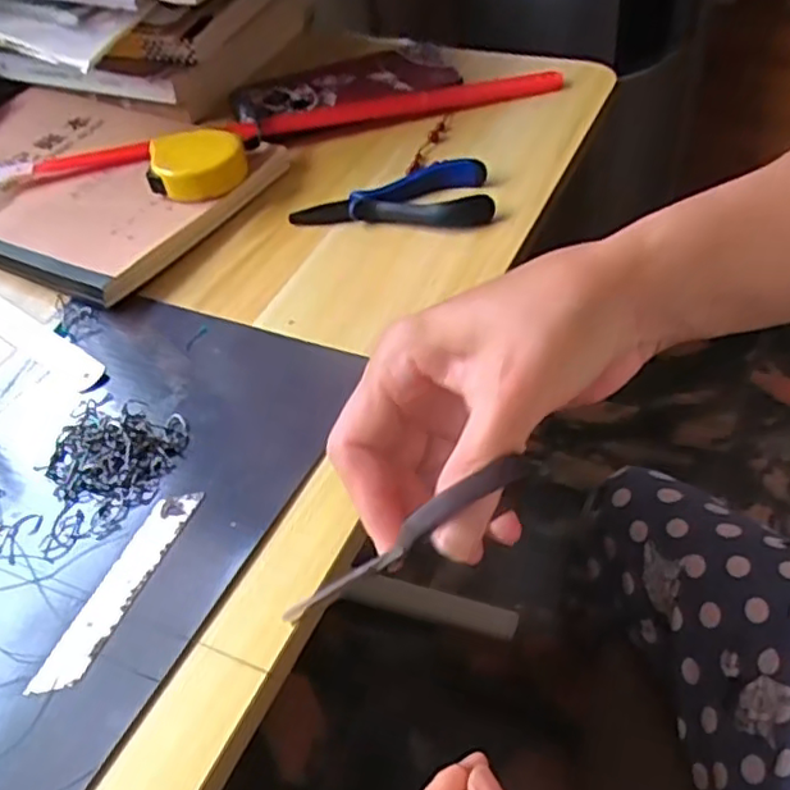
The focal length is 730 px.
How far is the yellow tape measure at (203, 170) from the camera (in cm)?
45.8
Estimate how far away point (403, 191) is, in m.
0.439
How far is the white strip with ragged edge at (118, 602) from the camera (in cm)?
30.3
